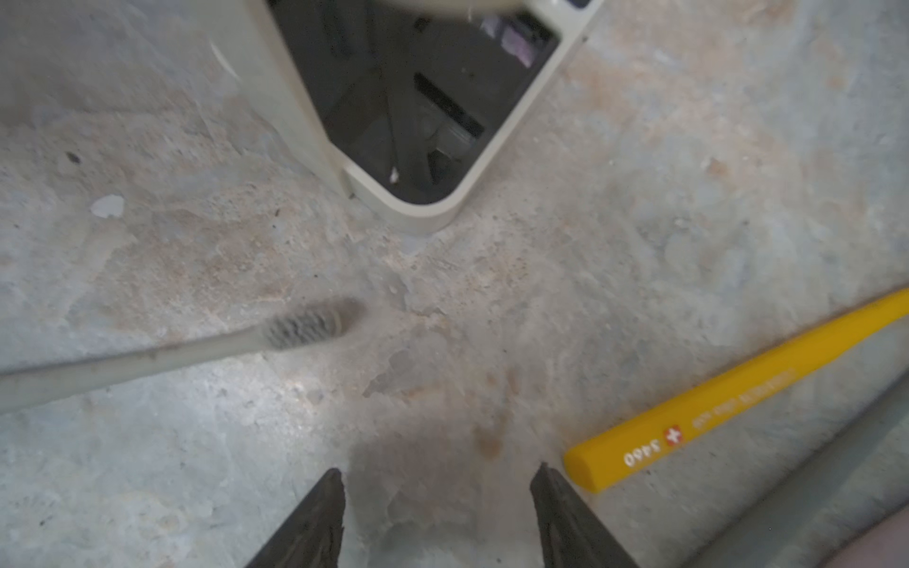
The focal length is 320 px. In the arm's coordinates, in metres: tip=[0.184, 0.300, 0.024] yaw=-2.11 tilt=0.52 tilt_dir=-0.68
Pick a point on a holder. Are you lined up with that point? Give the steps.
Holder: pixel (417, 214)
Spot straight below the gripper: (438, 462)
Offset right in the picture ≈ -0.008 m
Offset up in the picture ≈ 0.073 m
Picture right, in the arm's axes = (cos(yaw), sin(yaw)) = (cos(-2.11), sin(-2.11)) = (-0.513, -0.858)
Picture up, in the arm's axes = (-sin(yaw), cos(yaw)) = (0.858, -0.513)
Move = offset right × picture right + offset up × picture up = -0.008 × (-0.513, -0.858) + 0.073 × (0.858, -0.513) = (0.067, -0.031) m
New position = tip + move = (0.184, 0.300) + (0.067, -0.031) = (0.251, 0.269) m
Distance to move = √(0.067² + (-0.031)²) = 0.074 m
Lined up (within 0.02 m)? 0.074 ≥ 0.02, so no
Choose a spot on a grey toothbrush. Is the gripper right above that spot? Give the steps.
Grey toothbrush: pixel (171, 356)
Spot straight below the gripper: (438, 462)
Offset right in the picture ≈ -0.086 m
Offset up in the picture ≈ 0.034 m
Picture right, in the arm's axes = (cos(yaw), sin(yaw)) = (cos(-2.11), sin(-2.11)) = (-0.513, -0.858)
Picture up, in the arm's axes = (-sin(yaw), cos(yaw)) = (0.858, -0.513)
Move = offset right × picture right + offset up × picture up = -0.086 × (-0.513, -0.858) + 0.034 × (0.858, -0.513) = (0.073, 0.056) m
New position = tip + move = (0.184, 0.300) + (0.073, 0.056) = (0.257, 0.356) m
Distance to move = √(0.073² + 0.056²) = 0.092 m
Lined up (within 0.02 m)? 0.092 ≥ 0.02, so no
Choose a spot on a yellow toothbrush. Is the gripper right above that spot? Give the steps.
Yellow toothbrush: pixel (737, 394)
Spot straight below the gripper: (438, 462)
Offset right in the picture ≈ 0.103 m
Offset up in the picture ≈ 0.022 m
Picture right, in the arm's axes = (cos(yaw), sin(yaw)) = (cos(-2.11), sin(-2.11)) = (-0.513, -0.858)
Picture up, in the arm's axes = (-sin(yaw), cos(yaw)) = (0.858, -0.513)
Move = offset right × picture right + offset up × picture up = 0.103 × (-0.513, -0.858) + 0.022 × (0.858, -0.513) = (-0.034, -0.100) m
New position = tip + move = (0.184, 0.300) + (-0.034, -0.100) = (0.150, 0.200) m
Distance to move = √((-0.034)² + (-0.100)²) = 0.106 m
Lined up (within 0.02 m)? 0.106 ≥ 0.02, so no
